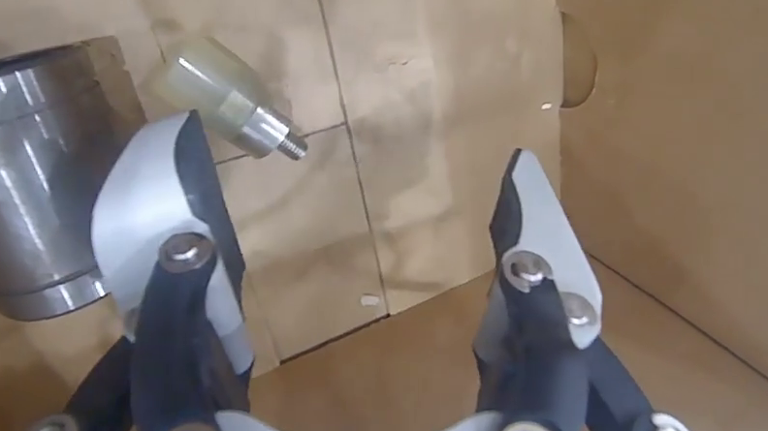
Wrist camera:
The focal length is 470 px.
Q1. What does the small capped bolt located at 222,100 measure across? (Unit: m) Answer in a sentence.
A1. From the image, the width of the small capped bolt located at 222,100 is estimated at 0.028 metres.

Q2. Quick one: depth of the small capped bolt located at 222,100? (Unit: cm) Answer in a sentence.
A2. The small capped bolt located at 222,100 has a depth from the camera of 17.0 centimetres.

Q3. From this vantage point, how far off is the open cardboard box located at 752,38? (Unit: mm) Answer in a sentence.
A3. The open cardboard box located at 752,38 appears at a camera distance of 143 millimetres.

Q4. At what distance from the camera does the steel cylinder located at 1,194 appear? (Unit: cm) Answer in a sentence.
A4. Looking through the camera, the steel cylinder located at 1,194 is about 11.6 centimetres away.

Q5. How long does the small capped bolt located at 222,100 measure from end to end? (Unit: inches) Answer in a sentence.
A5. The estimated length of the small capped bolt located at 222,100 is 2.5 inches.

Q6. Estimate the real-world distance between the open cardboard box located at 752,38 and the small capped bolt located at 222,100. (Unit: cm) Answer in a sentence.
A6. A straight line from the open cardboard box located at 752,38 to the small capped bolt located at 222,100 would be 18.0 centimetres long.

